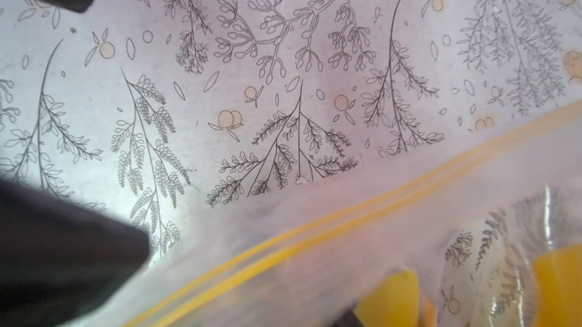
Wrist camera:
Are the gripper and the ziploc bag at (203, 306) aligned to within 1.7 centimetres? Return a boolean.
False

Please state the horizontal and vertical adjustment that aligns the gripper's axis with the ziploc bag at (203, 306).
3.0 centimetres to the left and 2.9 centimetres down

